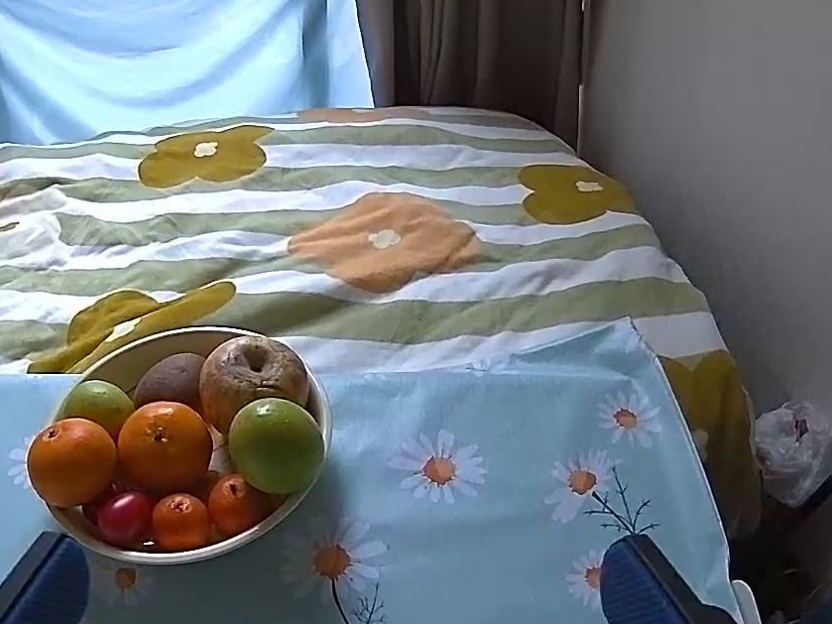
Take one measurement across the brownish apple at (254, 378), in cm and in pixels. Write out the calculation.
Physical size ≈ 6.9 cm
Opposite edges: (199, 396), (302, 363)
Apparent size = sqrt((302 - 199)^2 + (396 - 363)^2) = 108 px
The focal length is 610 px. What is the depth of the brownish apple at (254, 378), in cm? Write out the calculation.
Distance = focal length * physical size / apparent size = 610 * 6.9 / 108 = 39.0 cm
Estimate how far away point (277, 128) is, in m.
1.204
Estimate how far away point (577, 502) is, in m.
0.376
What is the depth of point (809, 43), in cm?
58.0
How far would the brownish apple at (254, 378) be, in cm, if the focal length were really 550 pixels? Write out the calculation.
Distance = focal length * physical size / apparent size = 550 * 6.9 / 108 = 35.1 cm
